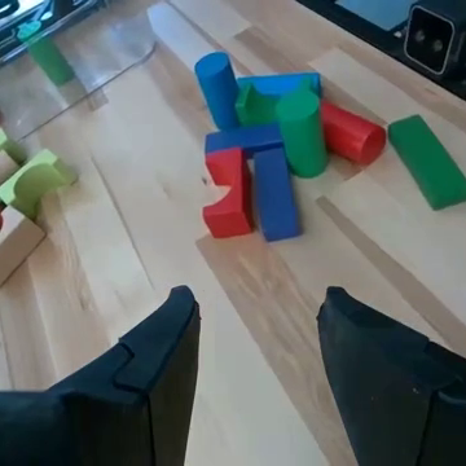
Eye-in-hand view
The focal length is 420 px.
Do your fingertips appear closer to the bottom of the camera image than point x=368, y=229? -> yes
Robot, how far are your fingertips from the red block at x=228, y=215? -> 18.2 cm
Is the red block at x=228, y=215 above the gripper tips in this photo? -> yes
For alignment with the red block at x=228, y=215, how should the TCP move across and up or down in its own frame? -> left 0.4 cm and down 2.9 cm
